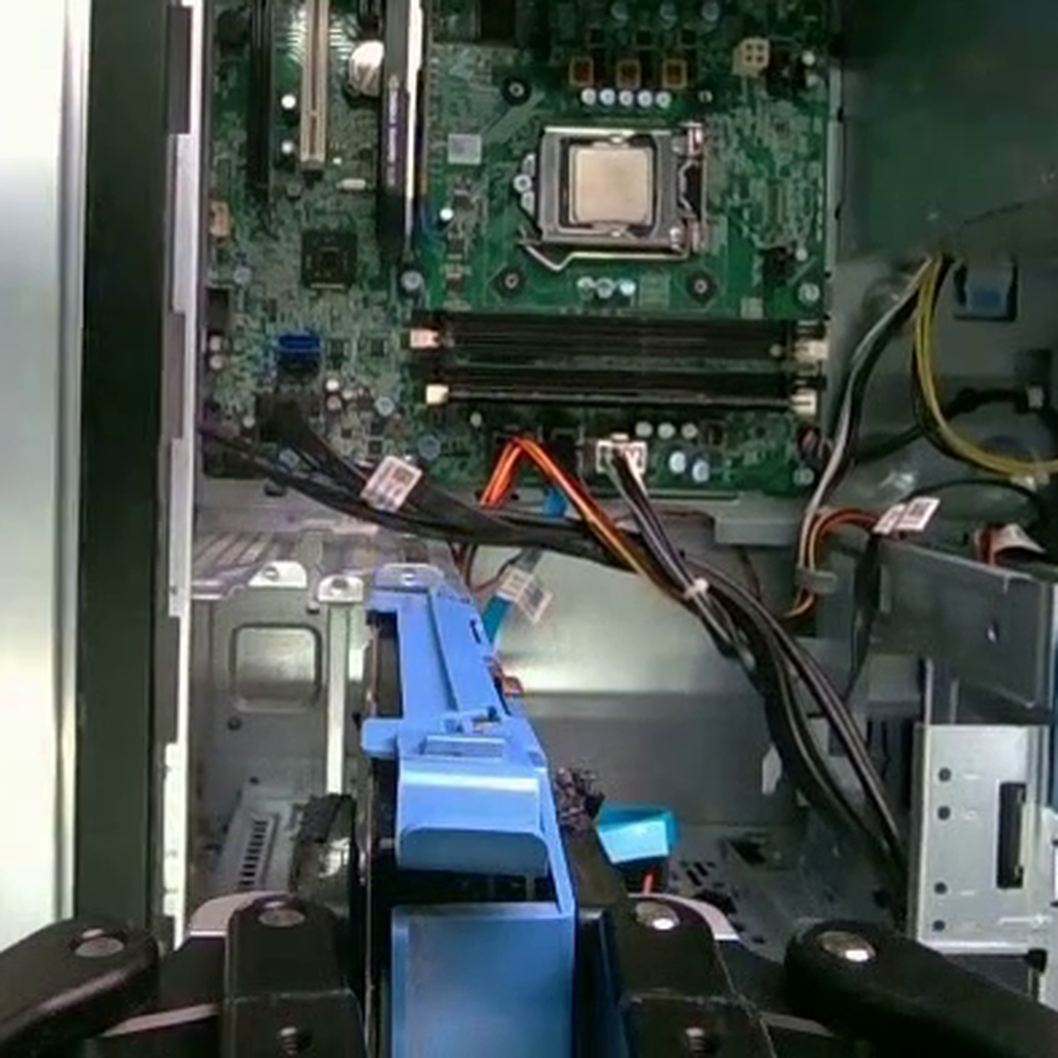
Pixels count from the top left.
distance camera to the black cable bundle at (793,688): 13 in
